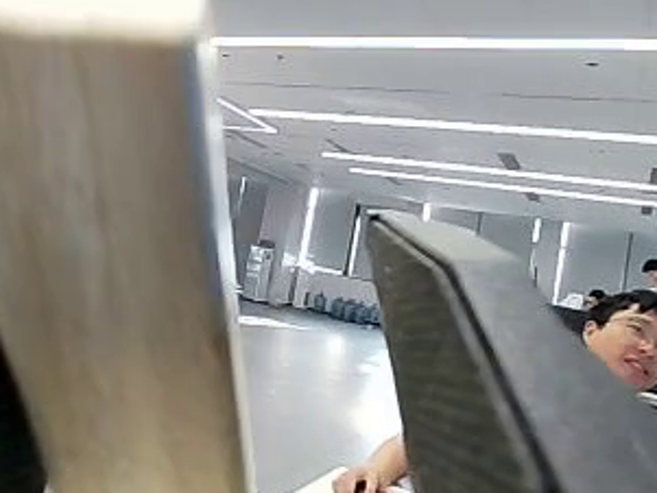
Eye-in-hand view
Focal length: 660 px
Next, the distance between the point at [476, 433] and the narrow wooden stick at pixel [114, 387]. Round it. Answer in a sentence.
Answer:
It's about 4cm.
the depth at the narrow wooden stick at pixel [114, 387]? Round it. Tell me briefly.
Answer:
7cm from the camera.
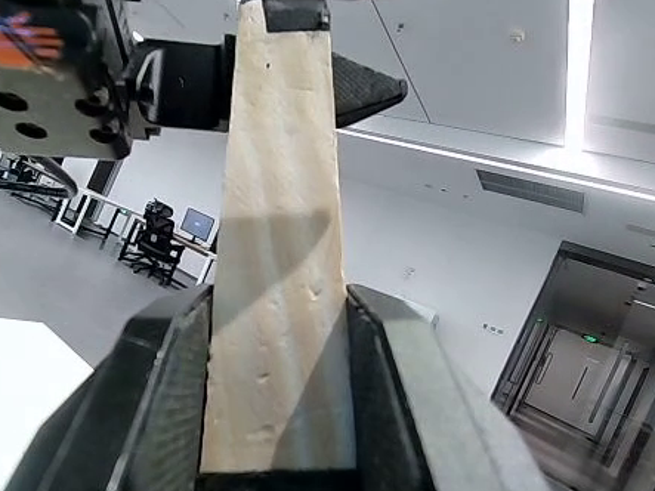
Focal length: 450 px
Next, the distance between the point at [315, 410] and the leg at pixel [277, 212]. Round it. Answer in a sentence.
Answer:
It's about 4cm.
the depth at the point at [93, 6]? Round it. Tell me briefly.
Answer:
10cm from the camera.
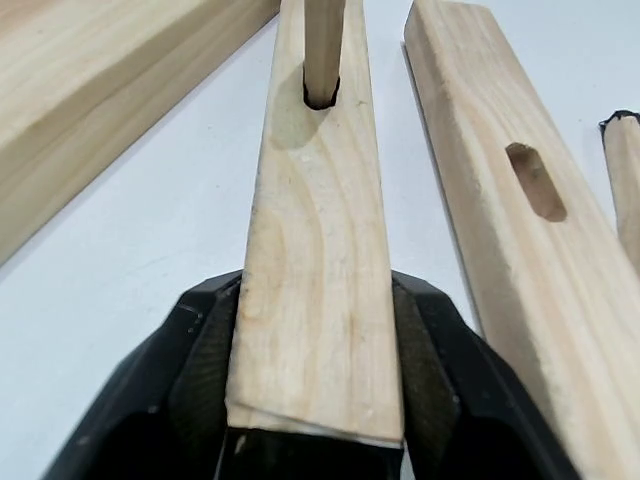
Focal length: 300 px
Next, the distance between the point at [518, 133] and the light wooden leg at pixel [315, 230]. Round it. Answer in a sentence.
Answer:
It's about 8cm.
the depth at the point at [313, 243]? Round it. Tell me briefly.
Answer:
8cm from the camera.
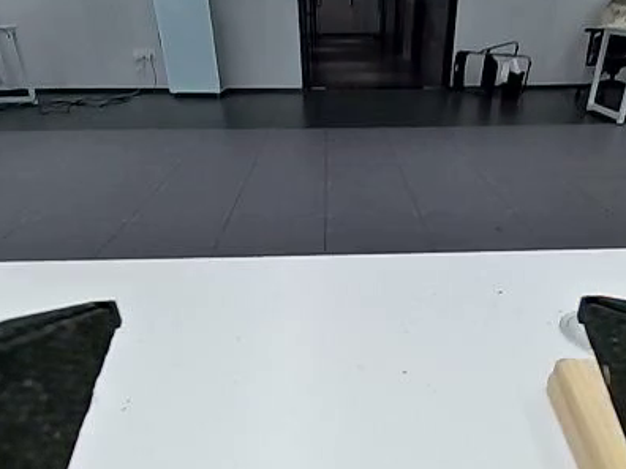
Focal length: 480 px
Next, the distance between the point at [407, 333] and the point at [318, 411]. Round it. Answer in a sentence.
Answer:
It's about 10cm.
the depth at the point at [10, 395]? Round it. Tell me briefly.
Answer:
7cm from the camera.
